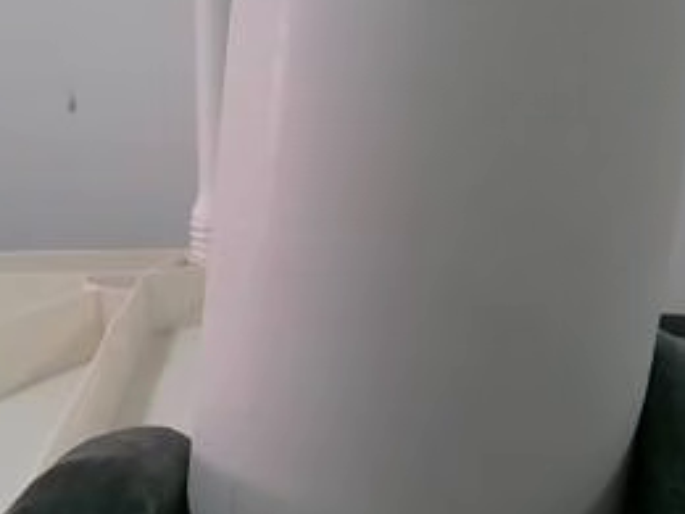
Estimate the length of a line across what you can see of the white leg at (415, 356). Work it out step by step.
Physical size ≈ 3.3 cm
Edges: (206, 337), (644, 378)
Size in the image = √((644 − 206)² + (378 − 337)²) = 440 px
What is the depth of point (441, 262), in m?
0.070
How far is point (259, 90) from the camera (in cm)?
7.6
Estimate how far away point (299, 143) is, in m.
0.074
